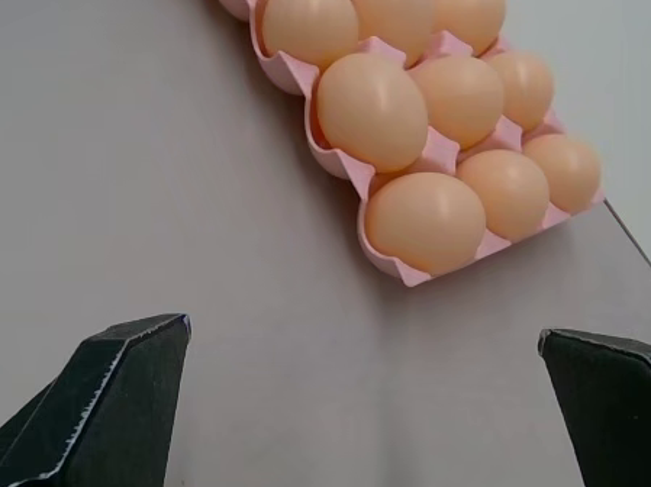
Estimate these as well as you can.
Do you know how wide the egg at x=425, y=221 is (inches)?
1.6 inches
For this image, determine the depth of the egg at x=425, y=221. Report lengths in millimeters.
Estimated at 202 millimeters.
